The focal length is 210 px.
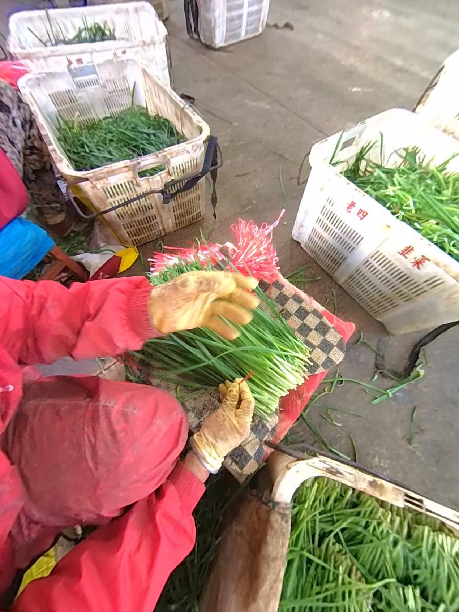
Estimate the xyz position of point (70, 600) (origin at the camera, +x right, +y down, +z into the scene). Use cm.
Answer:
(-14.9, 27.7, 19.4)

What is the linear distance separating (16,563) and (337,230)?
0.95 m

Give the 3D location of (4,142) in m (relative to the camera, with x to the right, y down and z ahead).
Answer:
(-0.606, -0.440, 0.557)

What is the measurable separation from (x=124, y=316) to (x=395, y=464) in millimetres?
877

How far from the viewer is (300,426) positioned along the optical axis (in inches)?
26.28

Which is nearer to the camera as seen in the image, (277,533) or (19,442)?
(19,442)

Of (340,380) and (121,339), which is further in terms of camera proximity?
(340,380)

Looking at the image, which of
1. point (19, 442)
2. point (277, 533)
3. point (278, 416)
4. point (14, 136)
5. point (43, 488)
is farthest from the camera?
point (14, 136)

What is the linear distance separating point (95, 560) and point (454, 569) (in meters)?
0.63

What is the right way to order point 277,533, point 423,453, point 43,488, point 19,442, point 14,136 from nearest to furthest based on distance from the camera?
point 43,488 → point 19,442 → point 277,533 → point 14,136 → point 423,453

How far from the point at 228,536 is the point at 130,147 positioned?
1.19 meters

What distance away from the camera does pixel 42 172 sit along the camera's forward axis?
2.366ft

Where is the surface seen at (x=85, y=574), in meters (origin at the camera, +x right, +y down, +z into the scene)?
(-0.143, 0.267, 0.205)

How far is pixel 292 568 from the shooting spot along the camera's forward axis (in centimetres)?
37.7

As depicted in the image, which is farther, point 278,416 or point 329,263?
point 329,263

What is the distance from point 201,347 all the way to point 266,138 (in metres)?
1.40

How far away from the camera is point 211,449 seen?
11.78 inches

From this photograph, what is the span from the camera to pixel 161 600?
40.3cm

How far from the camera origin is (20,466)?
9.12 inches

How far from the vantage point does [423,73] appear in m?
1.63

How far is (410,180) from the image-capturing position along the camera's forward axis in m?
0.67

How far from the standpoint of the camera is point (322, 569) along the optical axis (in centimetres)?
39.6

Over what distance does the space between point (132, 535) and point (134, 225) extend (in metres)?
0.85
